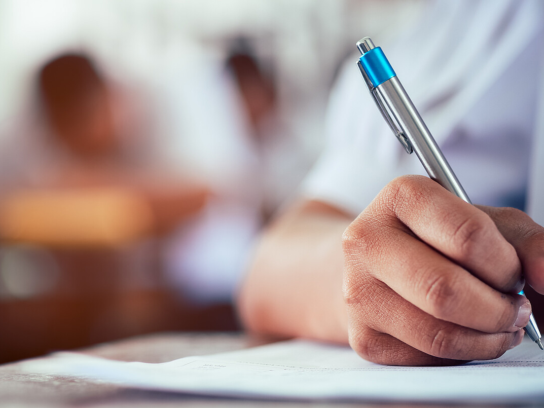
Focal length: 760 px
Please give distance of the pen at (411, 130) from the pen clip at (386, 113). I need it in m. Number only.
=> 0.014
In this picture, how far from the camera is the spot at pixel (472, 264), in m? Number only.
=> 0.259
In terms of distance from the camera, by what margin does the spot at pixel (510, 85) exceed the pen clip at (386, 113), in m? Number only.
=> 0.092
